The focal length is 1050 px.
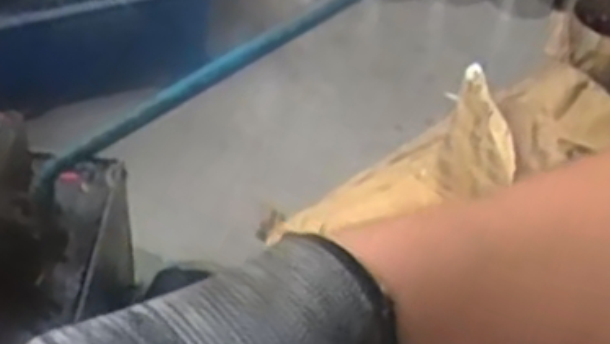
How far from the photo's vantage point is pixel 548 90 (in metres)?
1.14

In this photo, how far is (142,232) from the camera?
105.4 centimetres

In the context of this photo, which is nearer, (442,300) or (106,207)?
(442,300)

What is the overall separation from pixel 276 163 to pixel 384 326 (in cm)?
86.6

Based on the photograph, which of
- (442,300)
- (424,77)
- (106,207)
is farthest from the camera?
(424,77)

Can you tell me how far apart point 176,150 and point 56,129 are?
16.5 cm

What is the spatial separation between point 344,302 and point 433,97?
3.019 ft

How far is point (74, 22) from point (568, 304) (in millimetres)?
862

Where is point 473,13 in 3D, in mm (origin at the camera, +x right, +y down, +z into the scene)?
(223, -209, 1382)

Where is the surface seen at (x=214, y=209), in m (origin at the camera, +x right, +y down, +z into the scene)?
(-0.094, 0.039, 1.084)

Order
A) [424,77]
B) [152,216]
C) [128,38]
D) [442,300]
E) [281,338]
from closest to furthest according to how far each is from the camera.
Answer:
[281,338], [442,300], [152,216], [128,38], [424,77]

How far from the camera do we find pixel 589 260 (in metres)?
0.37

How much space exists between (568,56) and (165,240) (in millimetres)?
499

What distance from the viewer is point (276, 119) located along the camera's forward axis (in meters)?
1.25

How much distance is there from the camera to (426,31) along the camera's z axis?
1.39m

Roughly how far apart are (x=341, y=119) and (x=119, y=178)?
0.51 metres

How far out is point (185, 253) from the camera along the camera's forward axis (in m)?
1.07

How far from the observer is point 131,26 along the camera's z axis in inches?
45.67

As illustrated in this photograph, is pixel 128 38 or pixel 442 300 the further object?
pixel 128 38

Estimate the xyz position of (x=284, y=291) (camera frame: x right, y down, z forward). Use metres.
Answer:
(-0.007, 0.038, 0.335)

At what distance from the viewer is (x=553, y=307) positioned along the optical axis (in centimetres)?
37.4

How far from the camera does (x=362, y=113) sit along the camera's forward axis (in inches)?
50.75
